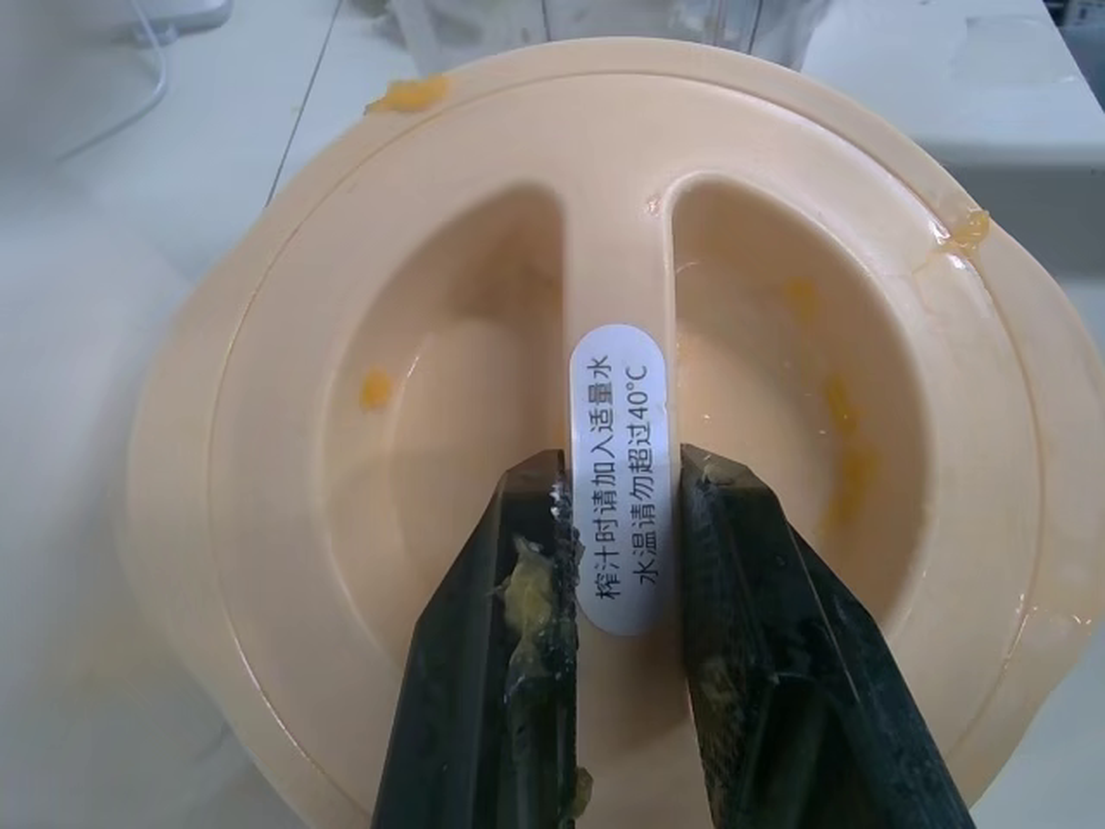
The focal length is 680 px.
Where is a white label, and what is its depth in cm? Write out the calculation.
Pixel: (618, 375)
Endpoints: (616, 325), (627, 634)
Apparent size = sqrt((627 - 616)^2 + (634 - 325)^2) = 309 px
Real size: about 4.2 cm
Distance from the camera = focal length * real size / apparent size = 680 * 4.2 / 309 = 9.2 cm
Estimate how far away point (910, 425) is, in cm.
10.5
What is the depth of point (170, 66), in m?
0.381
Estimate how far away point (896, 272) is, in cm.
10.8
